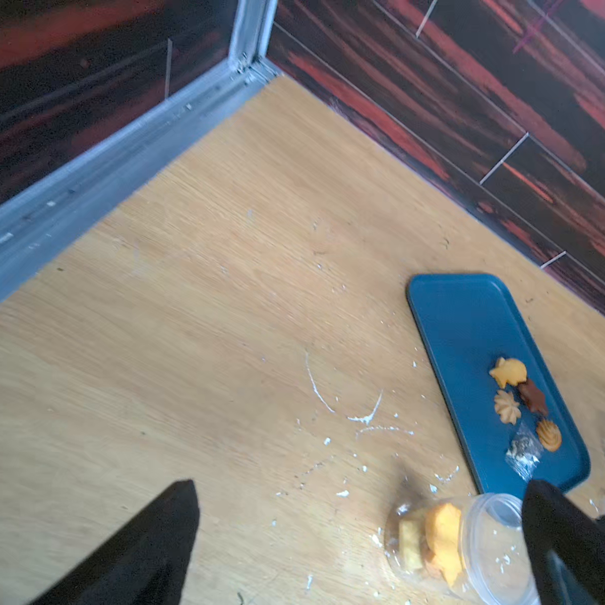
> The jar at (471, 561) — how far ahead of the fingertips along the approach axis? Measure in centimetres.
6.3
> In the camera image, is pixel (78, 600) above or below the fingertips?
below
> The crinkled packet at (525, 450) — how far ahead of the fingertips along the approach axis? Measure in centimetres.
24.1
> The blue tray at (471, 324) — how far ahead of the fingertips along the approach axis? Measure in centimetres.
37.8
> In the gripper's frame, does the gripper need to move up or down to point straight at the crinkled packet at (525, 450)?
down
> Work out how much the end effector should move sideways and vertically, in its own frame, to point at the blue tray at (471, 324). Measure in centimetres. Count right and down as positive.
17.5, 16.3
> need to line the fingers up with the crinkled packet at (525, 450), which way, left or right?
right
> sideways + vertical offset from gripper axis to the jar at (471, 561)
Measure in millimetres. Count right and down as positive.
75, 148
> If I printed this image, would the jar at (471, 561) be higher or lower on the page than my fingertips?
lower
